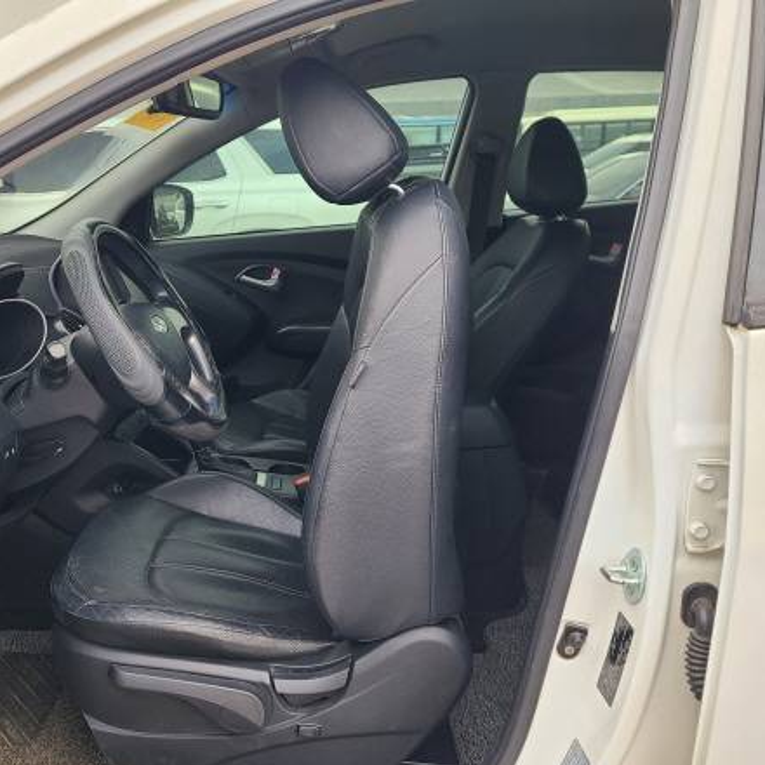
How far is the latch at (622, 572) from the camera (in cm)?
87.5
